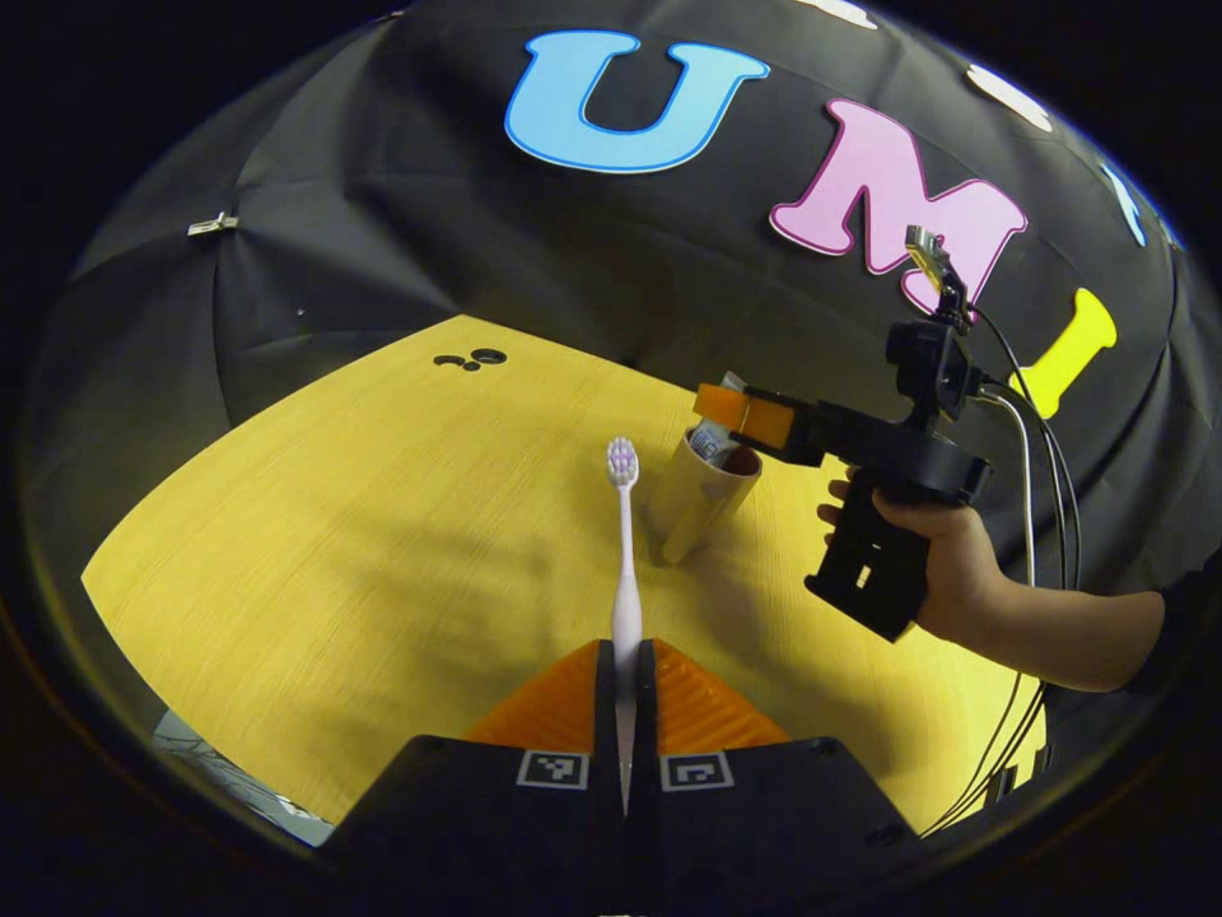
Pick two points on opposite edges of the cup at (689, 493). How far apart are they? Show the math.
Actual size ≈ 6.6 cm
Endpoints: (661, 474), (726, 517)
Apparent size = √((726 − 661)² + (517 − 474)²) = 78 px
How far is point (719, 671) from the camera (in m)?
0.267
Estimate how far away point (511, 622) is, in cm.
25.2
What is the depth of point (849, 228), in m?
0.391
